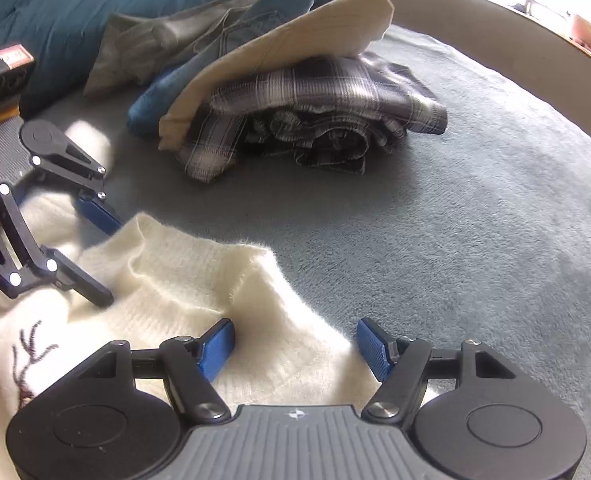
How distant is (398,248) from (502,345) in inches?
3.77

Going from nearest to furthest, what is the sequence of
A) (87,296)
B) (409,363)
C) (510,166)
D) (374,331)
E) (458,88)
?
1. (409,363)
2. (374,331)
3. (87,296)
4. (510,166)
5. (458,88)

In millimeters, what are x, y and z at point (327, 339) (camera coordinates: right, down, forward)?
(15, 46, 133)

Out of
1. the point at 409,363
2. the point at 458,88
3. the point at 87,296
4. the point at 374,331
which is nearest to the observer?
the point at 409,363

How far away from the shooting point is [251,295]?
13.7 cm

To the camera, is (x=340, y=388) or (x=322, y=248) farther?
(x=322, y=248)

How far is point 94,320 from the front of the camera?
147 mm

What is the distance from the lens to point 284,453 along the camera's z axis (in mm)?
43

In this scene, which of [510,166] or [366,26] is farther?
[510,166]

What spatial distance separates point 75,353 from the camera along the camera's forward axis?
0.12 metres

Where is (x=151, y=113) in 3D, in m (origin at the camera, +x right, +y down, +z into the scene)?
(-0.140, -0.125, 0.249)

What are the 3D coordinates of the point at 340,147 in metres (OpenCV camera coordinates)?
(0.036, -0.074, 0.227)

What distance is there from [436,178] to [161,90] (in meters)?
0.27

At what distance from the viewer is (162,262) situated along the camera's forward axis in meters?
0.18

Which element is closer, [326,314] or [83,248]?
[326,314]

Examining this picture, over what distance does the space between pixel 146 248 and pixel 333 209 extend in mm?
134

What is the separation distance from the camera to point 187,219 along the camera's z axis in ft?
0.68

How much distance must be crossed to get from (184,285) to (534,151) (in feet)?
1.27

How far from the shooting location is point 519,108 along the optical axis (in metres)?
0.33

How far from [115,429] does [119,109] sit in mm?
424

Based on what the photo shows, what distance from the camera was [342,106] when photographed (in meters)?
0.20

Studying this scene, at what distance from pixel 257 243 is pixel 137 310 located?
3.42 inches

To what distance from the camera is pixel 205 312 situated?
0.15 metres
